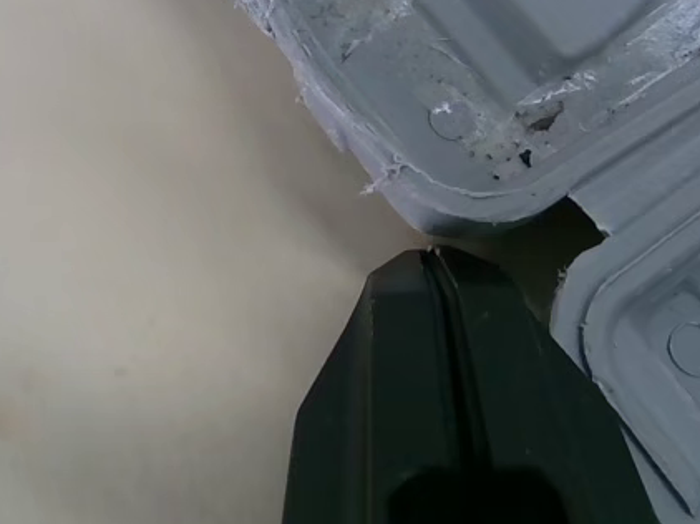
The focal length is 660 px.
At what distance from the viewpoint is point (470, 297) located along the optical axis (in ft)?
0.25

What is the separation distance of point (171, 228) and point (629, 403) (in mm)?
77

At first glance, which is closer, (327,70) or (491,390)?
(491,390)

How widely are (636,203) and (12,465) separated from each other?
10.0 cm

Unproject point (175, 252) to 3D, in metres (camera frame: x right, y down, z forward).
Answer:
(-0.030, -0.002, 0.112)

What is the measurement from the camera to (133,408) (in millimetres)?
105

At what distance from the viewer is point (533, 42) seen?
11.6 cm

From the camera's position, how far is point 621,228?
8.8 cm

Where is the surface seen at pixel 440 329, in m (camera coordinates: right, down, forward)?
(0.010, 0.007, 0.072)

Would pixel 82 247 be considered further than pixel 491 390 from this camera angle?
Yes

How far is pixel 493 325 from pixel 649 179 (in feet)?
0.13

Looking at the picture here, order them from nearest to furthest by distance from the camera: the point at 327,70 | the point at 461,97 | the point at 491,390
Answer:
the point at 491,390
the point at 327,70
the point at 461,97

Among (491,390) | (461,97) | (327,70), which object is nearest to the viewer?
(491,390)

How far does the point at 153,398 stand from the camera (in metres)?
0.10

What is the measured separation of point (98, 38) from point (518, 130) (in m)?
0.08

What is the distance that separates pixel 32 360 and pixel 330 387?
6.2 cm

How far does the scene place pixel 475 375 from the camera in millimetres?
64

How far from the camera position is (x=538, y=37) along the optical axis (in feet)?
0.38

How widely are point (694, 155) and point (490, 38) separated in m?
0.04

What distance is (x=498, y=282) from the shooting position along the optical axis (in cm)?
8.0

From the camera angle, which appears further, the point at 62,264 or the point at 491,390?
the point at 62,264

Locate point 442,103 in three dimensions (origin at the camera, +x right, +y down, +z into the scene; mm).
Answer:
(16, -28, 113)

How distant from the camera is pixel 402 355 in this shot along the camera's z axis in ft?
0.22
